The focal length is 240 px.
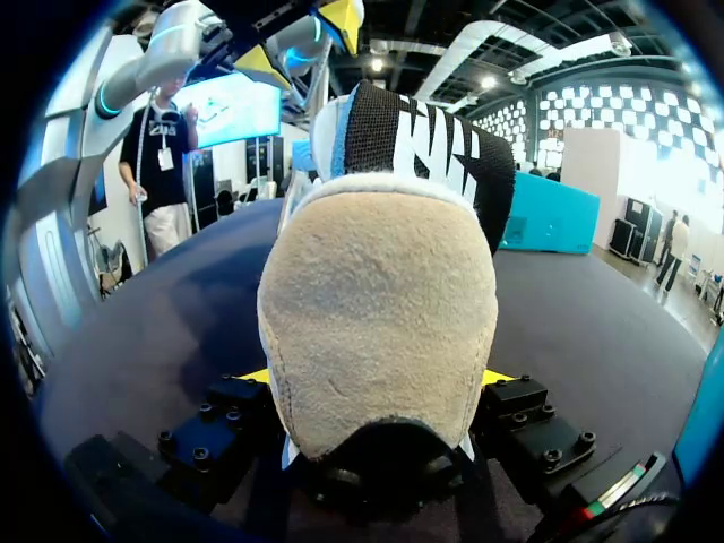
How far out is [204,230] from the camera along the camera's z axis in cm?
47.6

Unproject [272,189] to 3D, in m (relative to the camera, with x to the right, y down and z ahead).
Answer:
(-1.935, -1.623, 3.843)

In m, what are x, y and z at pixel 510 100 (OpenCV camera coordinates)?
(3.825, -5.127, 4.611)

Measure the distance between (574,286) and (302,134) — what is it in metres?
6.343

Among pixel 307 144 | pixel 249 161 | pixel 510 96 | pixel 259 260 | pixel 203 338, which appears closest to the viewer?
pixel 203 338

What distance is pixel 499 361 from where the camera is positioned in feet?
0.509

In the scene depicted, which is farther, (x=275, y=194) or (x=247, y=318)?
(x=275, y=194)

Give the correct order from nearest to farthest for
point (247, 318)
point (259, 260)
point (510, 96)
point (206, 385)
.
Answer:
1. point (206, 385)
2. point (247, 318)
3. point (259, 260)
4. point (510, 96)

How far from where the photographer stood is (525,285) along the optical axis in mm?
263

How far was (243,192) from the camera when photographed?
3.393 m

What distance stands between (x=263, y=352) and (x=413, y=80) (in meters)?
7.090

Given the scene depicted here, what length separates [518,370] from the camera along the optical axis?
0.145 meters

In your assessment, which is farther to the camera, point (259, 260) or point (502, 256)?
point (502, 256)

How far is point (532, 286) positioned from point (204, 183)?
316.9 centimetres

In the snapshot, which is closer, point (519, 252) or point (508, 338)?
point (508, 338)

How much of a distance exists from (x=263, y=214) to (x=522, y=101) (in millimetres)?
7420

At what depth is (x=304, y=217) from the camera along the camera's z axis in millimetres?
56

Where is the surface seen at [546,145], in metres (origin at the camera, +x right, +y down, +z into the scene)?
(4.387, -3.447, 4.298)

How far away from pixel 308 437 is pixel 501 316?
8.20 inches

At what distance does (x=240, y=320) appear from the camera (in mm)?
188

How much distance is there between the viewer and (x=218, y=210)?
8.637 feet

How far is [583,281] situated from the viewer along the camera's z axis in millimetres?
276

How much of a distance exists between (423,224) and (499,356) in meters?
0.153
